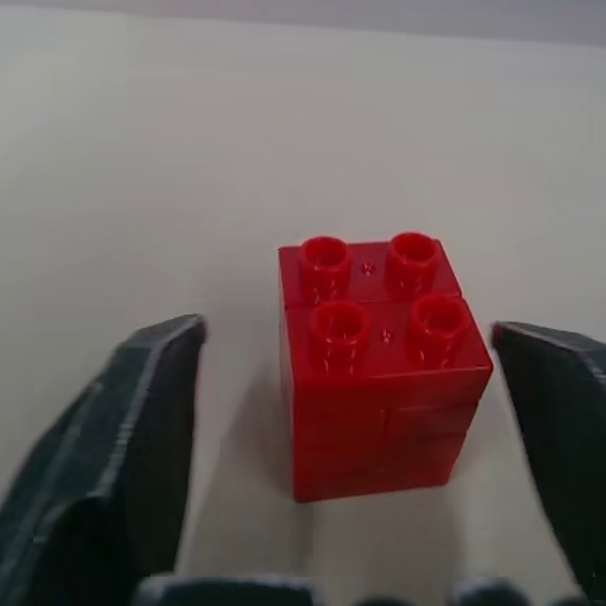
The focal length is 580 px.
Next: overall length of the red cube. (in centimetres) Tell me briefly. Maybe 5 centimetres.
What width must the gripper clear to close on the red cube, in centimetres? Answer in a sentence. It measures about 3 centimetres.
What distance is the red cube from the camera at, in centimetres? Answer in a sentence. It's roughly 9 centimetres from the lens.
